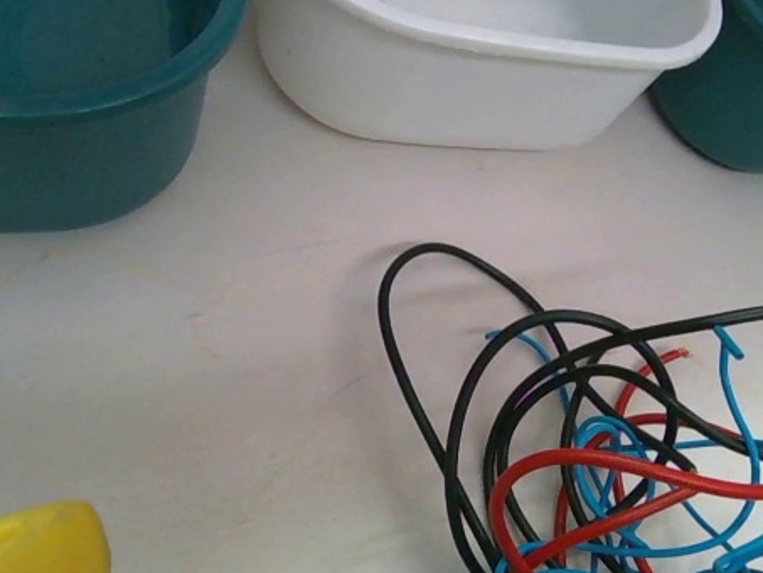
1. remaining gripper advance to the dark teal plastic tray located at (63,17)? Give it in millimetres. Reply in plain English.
Approximately 159 millimetres.
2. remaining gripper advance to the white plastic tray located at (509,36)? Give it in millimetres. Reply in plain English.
Approximately 126 millimetres.
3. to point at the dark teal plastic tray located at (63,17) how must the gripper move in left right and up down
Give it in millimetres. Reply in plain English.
120 millimetres to the left and 59 millimetres up to line up with the dark teal plastic tray located at (63,17).
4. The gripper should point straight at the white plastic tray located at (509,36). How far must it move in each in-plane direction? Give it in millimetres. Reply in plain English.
21 millimetres to the right and 55 millimetres up, then it's aligned.
